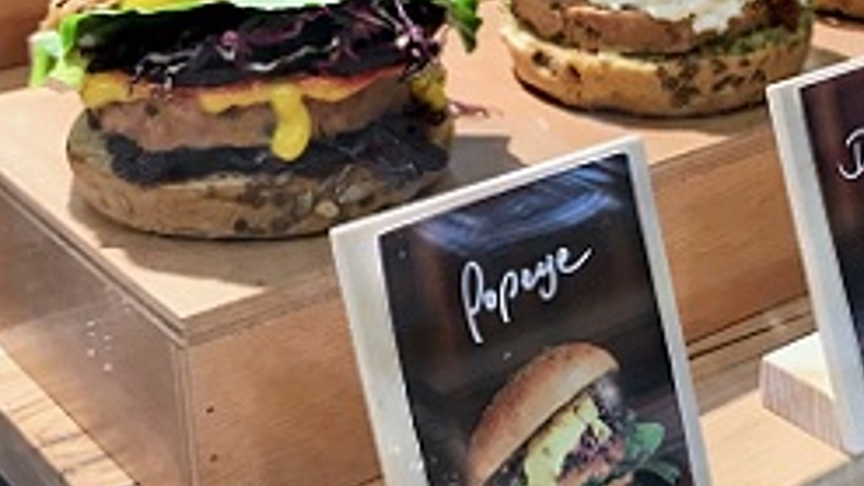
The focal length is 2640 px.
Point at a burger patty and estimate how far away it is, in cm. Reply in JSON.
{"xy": [316, 162], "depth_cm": 75.0}
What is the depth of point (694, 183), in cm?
83.2
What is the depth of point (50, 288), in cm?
77.5
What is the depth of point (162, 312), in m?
0.72
